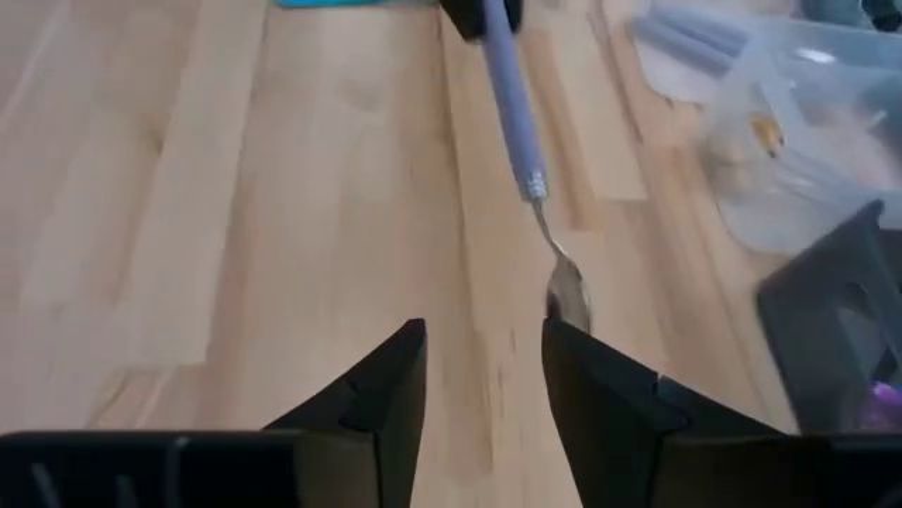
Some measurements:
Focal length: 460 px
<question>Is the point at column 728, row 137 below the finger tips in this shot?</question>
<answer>No.</answer>
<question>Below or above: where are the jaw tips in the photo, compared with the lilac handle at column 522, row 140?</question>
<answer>The jaw tips appear below the lilac handle at column 522, row 140 in the photo.</answer>
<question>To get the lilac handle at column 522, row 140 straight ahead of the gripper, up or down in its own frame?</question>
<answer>It's up in the gripper's frame.</answer>
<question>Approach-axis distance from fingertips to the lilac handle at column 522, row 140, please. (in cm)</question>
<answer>5.5 cm more.</answer>
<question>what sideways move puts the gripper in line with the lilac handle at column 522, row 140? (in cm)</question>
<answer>1.3 cm to the right or so.</answer>
